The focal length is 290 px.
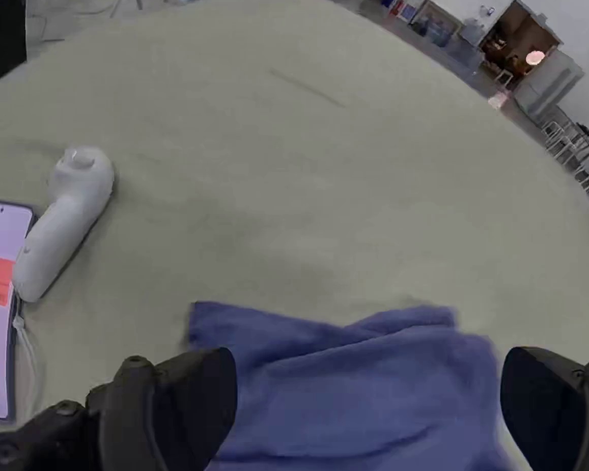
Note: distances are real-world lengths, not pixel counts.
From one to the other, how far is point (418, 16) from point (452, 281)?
6.44 metres

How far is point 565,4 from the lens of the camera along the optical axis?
2881 mm

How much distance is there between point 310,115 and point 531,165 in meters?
0.90

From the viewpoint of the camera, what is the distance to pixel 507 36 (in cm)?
445.1

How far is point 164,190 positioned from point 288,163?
5.56 inches

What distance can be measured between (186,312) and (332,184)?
21.3 cm

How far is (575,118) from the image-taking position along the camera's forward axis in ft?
15.12

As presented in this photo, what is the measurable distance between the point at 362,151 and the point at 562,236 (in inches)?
25.66

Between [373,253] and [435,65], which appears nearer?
[373,253]

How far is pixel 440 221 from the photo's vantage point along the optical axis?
370 mm

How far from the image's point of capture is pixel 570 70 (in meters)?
3.37

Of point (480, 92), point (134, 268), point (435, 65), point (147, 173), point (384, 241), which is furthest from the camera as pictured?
point (480, 92)

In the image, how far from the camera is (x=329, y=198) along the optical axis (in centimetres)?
32.0

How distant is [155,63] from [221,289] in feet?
1.10

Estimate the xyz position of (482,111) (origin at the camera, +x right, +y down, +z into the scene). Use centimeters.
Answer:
(70.2, -48.1, 87.2)

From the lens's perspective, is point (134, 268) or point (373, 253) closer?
point (134, 268)

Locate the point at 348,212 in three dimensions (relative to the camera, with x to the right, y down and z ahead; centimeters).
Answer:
(6.0, -2.5, 31.8)

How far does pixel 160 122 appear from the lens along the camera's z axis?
0.29 meters

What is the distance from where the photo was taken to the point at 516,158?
0.72m

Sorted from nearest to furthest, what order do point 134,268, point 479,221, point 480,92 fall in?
point 134,268 → point 479,221 → point 480,92

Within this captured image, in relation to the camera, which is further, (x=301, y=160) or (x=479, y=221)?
(x=479, y=221)

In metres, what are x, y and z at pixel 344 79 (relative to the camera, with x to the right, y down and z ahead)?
(0.088, -0.310, 0.515)

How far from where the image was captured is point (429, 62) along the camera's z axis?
97.9 cm
